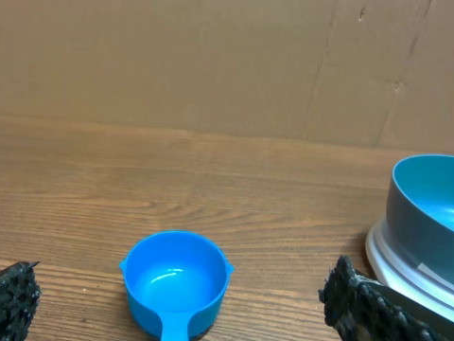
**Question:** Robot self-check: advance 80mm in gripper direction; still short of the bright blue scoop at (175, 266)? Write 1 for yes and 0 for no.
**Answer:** 1

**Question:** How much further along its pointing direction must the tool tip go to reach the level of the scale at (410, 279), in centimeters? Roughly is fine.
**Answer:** Approximately 13cm

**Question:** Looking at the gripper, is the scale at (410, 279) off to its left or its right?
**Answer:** Right

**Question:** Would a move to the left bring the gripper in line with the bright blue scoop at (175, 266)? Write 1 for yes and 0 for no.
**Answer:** 1

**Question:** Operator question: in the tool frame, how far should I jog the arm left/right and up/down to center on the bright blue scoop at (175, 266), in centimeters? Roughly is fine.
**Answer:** 1cm left, 14cm down

